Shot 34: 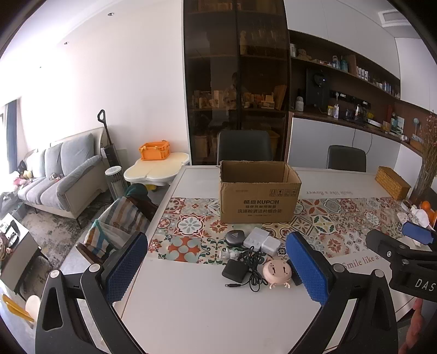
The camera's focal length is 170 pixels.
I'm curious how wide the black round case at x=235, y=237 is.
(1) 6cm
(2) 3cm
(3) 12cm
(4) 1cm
(1) 6cm
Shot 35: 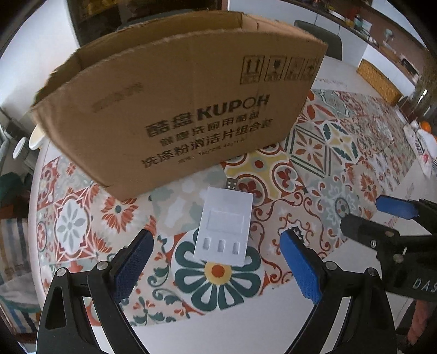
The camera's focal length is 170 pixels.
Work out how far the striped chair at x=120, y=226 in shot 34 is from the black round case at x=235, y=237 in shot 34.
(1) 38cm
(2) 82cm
(1) 38cm
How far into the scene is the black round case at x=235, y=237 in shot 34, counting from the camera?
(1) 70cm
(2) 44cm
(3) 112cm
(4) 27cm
(2) 44cm
